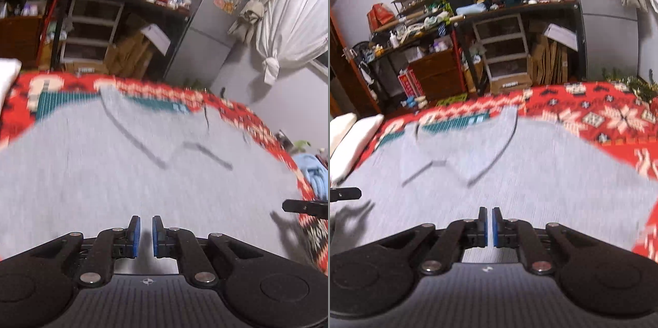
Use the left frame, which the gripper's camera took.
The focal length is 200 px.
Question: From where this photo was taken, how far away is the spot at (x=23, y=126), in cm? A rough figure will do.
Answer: It's 22 centimetres away.

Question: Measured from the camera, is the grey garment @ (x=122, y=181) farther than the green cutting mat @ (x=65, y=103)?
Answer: no

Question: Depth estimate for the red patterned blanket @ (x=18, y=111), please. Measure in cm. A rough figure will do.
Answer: Maybe 23 centimetres.

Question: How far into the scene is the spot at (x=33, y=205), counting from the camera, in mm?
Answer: It's roughly 155 millimetres from the lens.

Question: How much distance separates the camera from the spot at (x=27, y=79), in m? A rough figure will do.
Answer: Estimated at 0.29 metres.

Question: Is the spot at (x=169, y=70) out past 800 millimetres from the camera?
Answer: yes

